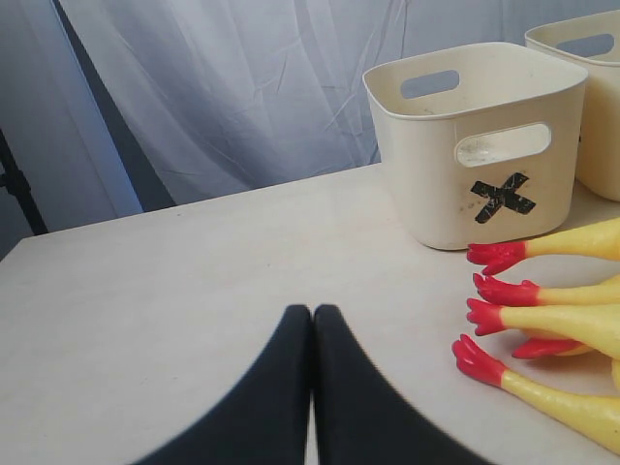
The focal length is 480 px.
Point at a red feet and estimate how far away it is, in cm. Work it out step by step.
Pixel: (475, 362)
Edge pixels: (468, 375), (486, 353)
Size in the image = sqrt((486 - 468)**2 + (375 - 353)**2) = 28 px
Real size ~ 2.0 cm
Distance = focal length * real size / size in the image = 480 * 2.0 / 28 = 34.3 cm
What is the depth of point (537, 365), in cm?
33.2
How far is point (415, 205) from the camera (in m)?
0.463
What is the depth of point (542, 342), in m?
0.313
